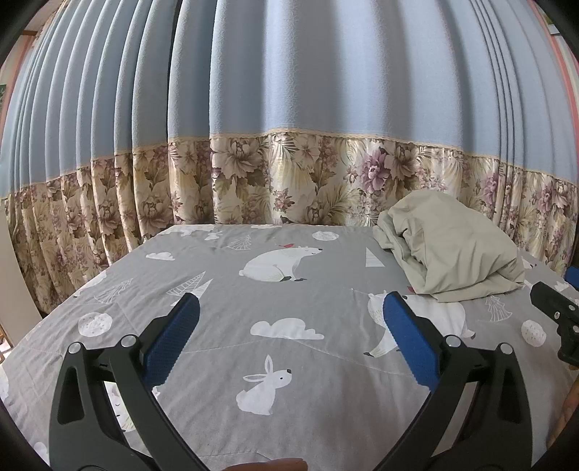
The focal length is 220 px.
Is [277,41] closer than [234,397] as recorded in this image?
No

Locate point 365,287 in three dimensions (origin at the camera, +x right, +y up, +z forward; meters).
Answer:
(0.112, -0.081, 0.308)

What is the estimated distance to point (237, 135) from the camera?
1.884 ft

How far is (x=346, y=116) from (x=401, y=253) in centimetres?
44.0

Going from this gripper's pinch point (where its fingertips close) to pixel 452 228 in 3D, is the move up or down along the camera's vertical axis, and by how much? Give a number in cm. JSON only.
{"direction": "up", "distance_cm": 4.0}

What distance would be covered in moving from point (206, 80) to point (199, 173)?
0.292 meters

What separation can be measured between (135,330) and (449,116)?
0.861 meters

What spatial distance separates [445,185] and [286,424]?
0.709 metres

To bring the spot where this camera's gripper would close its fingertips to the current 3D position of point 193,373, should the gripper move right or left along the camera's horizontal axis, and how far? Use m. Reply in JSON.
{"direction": "left", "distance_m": 0.091}

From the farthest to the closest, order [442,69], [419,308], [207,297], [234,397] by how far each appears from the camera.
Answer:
[442,69], [207,297], [419,308], [234,397]

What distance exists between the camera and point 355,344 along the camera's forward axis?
206 millimetres

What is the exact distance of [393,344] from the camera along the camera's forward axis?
0.198 meters

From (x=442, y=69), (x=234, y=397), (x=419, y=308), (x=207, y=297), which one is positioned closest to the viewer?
(x=234, y=397)

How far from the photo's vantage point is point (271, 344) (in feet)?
0.700

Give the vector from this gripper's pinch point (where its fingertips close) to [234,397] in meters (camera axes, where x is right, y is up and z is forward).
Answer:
(-0.046, -0.106, 0.017)

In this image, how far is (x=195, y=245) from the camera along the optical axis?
0.463m

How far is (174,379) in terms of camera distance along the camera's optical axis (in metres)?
0.156

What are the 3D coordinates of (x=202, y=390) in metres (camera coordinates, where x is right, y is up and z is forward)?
(-0.078, -0.141, 0.151)

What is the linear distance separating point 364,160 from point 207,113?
0.482 m

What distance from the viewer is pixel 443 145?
522mm

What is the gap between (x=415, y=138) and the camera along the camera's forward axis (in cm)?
57.5

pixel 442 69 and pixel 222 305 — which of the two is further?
pixel 442 69

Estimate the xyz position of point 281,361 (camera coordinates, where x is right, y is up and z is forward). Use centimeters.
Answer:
(-0.8, -12.6, 19.1)

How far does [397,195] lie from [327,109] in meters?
0.334

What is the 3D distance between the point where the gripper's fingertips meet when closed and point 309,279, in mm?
209

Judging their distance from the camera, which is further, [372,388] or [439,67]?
[439,67]

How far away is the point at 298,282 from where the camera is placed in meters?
0.329
